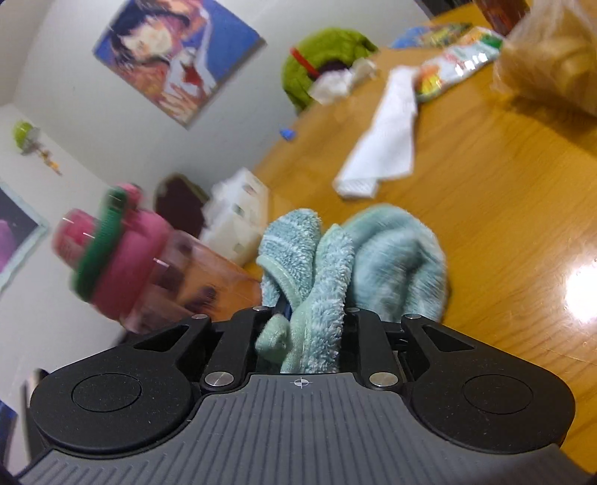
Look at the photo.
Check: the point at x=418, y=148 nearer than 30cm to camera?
Yep.

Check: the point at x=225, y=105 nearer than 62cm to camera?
Nope.

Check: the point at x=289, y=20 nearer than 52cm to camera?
Nope.

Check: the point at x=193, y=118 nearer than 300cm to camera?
Yep.

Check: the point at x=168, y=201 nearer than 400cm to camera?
Yep.

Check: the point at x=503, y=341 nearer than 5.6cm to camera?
Nope.

